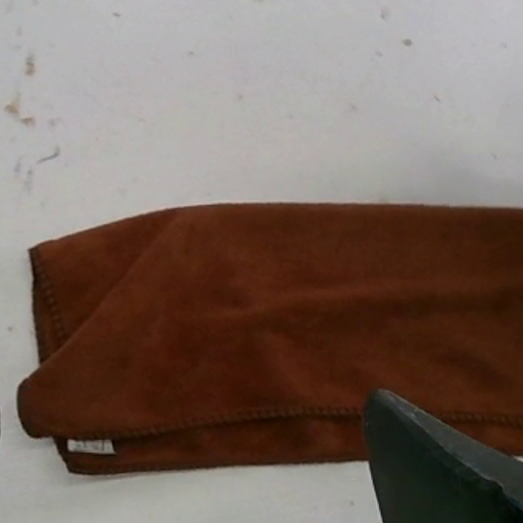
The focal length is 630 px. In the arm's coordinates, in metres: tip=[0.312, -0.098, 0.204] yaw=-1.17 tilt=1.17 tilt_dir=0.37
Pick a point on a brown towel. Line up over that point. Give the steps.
Brown towel: pixel (215, 335)
Going straight down, the gripper lands at: (172, 459)
Error right in the image ≈ 0.023 m
Error up in the image ≈ 0.066 m
Image right, in the arm's axes = (cos(yaw), sin(yaw)) = (cos(-1.17), sin(-1.17)) = (0.390, -0.921)
Image up, in the arm's axes = (-sin(yaw), cos(yaw)) = (0.921, 0.390)
Move = error right · image right + error up · image up = 0.023 · (0.390, -0.921) + 0.066 · (0.921, 0.390) = (0.070, 0.005) m
Goal = tip + move = (0.312, -0.098) + (0.070, 0.005) = (0.382, -0.093) m
Distance to move = √(0.070² + 0.005²) = 0.070 m
Lined up before moving (within 0.02 m)? 0.070 ≥ 0.02, so no
